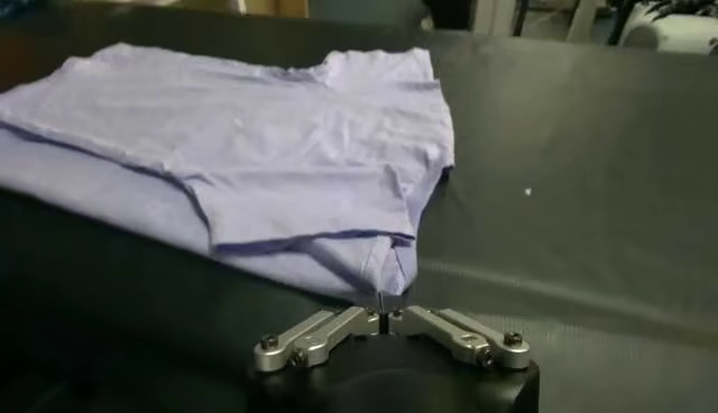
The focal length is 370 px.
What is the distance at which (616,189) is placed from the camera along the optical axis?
12.32 inches

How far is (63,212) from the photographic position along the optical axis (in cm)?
31.5

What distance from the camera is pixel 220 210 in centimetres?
28.6

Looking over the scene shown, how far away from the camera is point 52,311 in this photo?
0.828 ft

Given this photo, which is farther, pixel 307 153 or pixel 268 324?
pixel 307 153

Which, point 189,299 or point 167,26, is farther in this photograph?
point 167,26

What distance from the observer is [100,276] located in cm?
27.0

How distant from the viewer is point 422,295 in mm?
255

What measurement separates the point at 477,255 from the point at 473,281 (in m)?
0.023

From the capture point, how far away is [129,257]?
0.923 feet

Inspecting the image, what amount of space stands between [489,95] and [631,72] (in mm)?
187

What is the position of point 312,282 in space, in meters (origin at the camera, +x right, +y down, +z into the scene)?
(-0.034, 0.048, 0.259)

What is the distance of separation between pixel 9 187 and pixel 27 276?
0.111 metres

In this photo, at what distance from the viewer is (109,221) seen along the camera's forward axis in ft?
0.980

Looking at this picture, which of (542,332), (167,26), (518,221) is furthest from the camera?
(167,26)

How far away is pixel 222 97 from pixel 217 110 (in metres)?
0.030

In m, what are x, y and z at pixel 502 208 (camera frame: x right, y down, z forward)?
(0.115, -0.004, 0.304)
